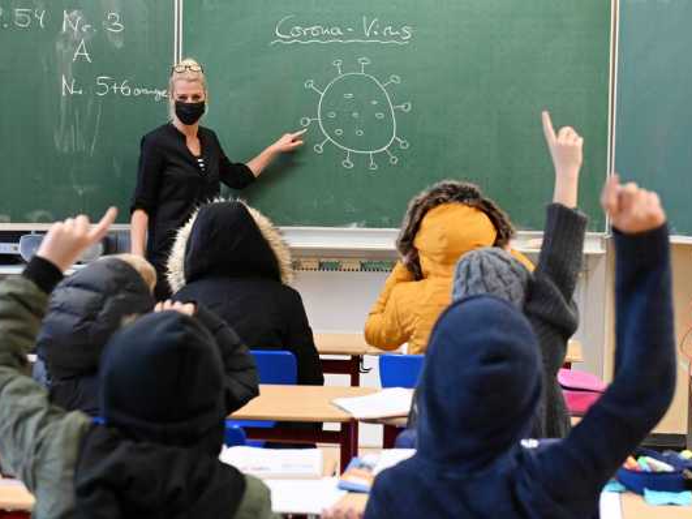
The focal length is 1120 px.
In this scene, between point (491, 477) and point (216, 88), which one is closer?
point (491, 477)

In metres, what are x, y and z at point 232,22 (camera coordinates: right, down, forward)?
(-0.55, -1.14, 5.38)

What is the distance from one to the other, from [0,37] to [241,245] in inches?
97.9

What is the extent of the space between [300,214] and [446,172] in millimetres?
731

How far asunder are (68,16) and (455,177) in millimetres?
2067

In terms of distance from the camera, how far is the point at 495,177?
17.4ft

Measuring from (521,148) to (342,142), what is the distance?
2.81 feet

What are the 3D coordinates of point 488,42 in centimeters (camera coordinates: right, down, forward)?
(67, -102, 528)

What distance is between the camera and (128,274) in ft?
8.40

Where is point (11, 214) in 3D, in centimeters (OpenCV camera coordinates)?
(-168, -23, 556)

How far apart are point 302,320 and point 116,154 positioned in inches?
81.2

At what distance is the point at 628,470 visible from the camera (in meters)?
2.48

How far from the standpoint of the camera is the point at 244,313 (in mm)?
3709

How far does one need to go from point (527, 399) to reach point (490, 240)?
1907 mm

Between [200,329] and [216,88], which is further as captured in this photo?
[216,88]

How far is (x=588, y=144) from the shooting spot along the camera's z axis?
5.26 meters

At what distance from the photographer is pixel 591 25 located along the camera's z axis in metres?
5.23

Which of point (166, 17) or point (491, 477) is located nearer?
point (491, 477)

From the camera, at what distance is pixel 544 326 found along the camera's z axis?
8.10 ft

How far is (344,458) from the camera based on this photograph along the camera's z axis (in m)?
3.35

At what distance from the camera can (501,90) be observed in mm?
5288
